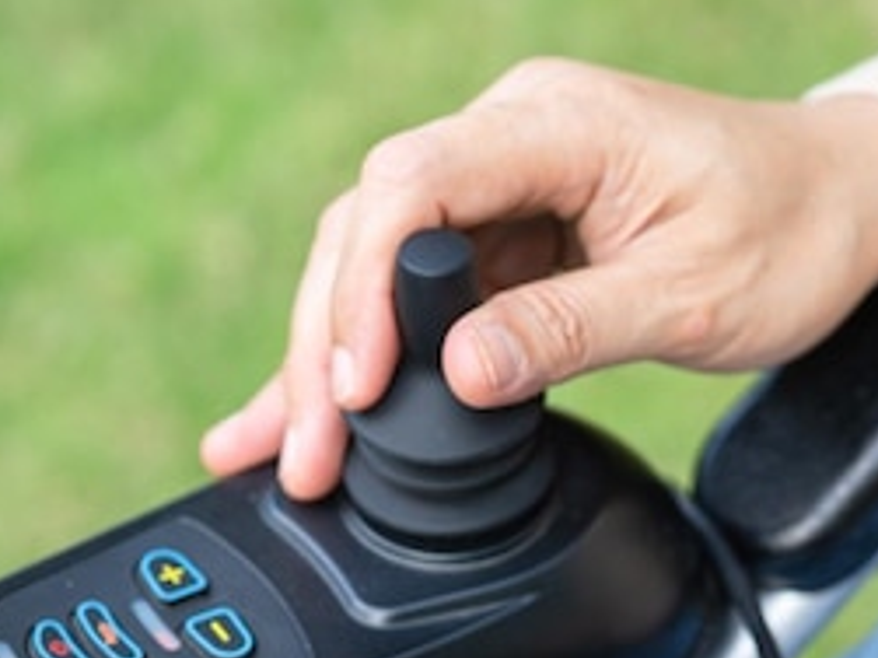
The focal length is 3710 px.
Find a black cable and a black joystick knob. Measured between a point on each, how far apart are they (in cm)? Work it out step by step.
Black cable: pixel (753, 621), depth ≈ 85.5 cm
Black joystick knob: pixel (435, 432), depth ≈ 80.3 cm
Gap in the image plane ≈ 7.8 cm
Depth gap = 85.5 - 80.3 = 5.2 cm
Straight-line distance = √(gap in the image plane² + depth gap²) = √(7.8² + 5.2²) = 9.4 cm
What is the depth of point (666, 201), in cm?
85.2
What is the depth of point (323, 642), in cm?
80.1
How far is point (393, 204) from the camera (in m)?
0.821
